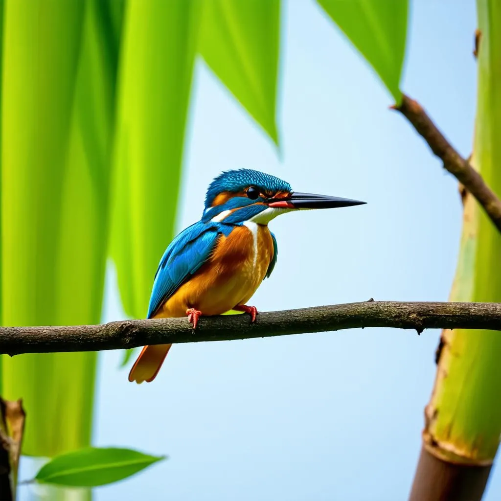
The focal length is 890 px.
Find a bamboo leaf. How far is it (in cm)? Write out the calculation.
Location: (94, 466)
Edges: (37, 474), (164, 457)
Size in the image = sqrt((164 - 37)^2 + (474 - 457)^2) = 128 px
Real size ≈ 6.6 cm
Distance = focal length * real size / size in the image = 890 * 6.6 / 128 = 45.9 cm
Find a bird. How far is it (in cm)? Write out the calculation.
Location: (223, 255)
Edges: (128, 379), (283, 181)
Size in the image = sqrt((283 - 128)^2 + (379 - 181)^2) = 251 px
Real size ≈ 11.7 cm
Distance = focal length * real size / size in the image = 890 * 11.7 / 251 = 41.5 cm
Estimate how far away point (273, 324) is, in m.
0.37
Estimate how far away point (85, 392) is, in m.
0.49
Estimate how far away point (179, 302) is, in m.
0.42
